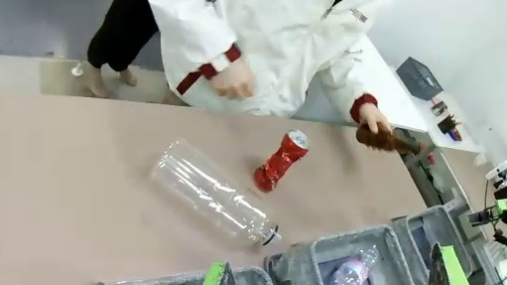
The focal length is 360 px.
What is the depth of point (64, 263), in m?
0.407
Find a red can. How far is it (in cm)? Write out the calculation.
Pixel: (281, 162)
Endpoints: (257, 185), (304, 135)
Size in pixels = √((304 − 257)² + (185 − 135)²) = 69 px
True size ≈ 13.0 cm
Depth = focal length × true size ÷ size in pixels = 360 × 13.0 ÷ 69 = 67.8 cm
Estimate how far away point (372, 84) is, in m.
1.424
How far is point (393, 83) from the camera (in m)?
1.600
